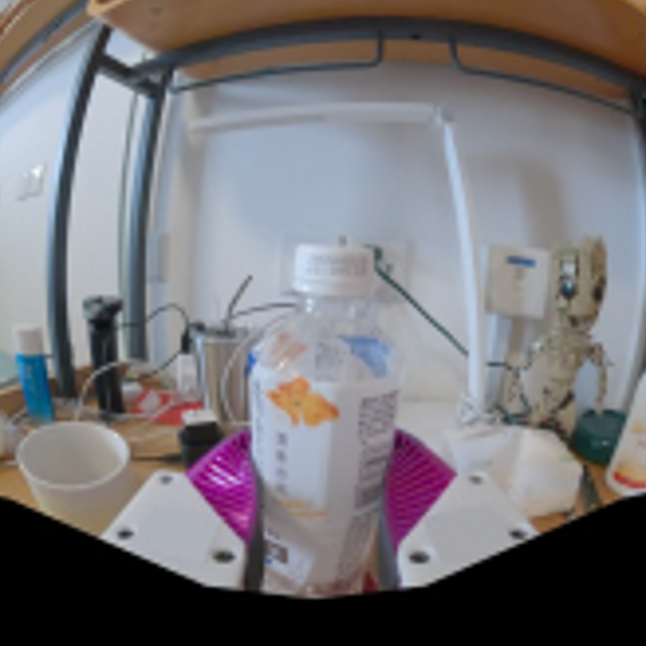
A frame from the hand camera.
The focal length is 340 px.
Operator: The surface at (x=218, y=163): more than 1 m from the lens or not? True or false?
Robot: false
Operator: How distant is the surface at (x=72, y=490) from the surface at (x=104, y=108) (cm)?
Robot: Just about 75.4 cm.
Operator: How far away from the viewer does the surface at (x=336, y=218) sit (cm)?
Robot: I'd say 44.7 cm.
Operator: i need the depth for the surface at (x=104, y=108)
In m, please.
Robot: That's 0.521 m.
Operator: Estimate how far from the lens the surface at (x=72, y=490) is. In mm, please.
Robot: Somewhere near 136 mm.
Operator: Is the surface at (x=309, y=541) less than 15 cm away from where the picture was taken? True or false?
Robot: true
